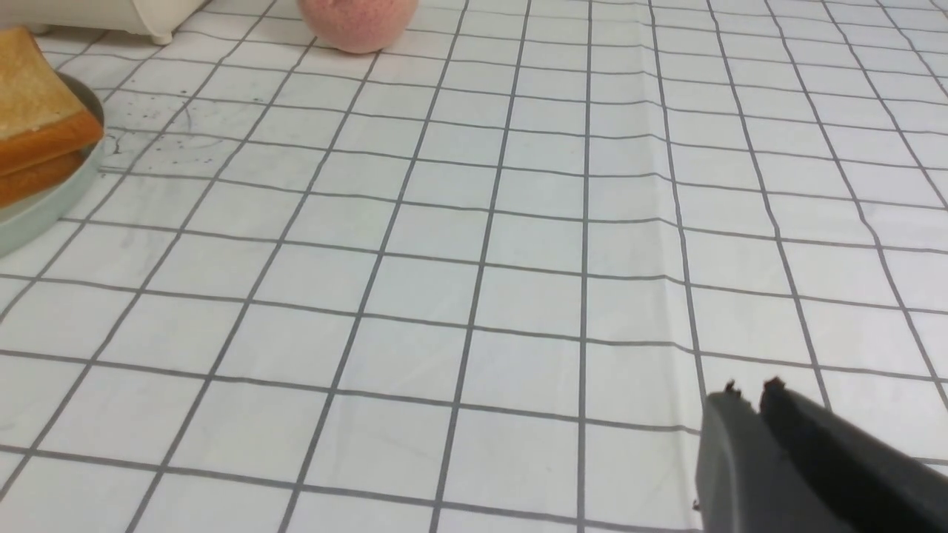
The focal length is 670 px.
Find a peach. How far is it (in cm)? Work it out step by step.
Position in the image: (360, 24)
Edges: (309, 27), (405, 27)
Apparent size = 405 - 309 = 96 px
Actual size ~ 6.0 cm
Depth = focal length * actual size / apparent size = 670 * 6.0 / 96 = 41.9 cm
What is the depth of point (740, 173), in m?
0.36
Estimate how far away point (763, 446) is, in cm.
9.2
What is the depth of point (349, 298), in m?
0.29
